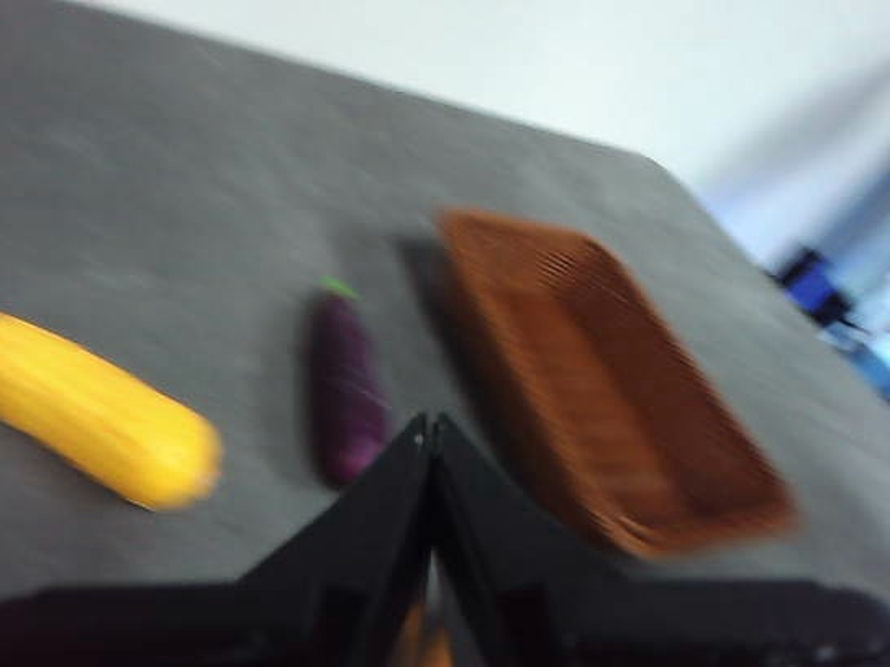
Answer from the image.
(1) In which direction, left or right, would the corn travel across the frame if it were taken away from the middle?
A. right
B. left
Solution: B
(2) Shifting my gaze from the purple eggplant to the corn in this shot, do my eyes move left or right?
A. right
B. left
Solution: B
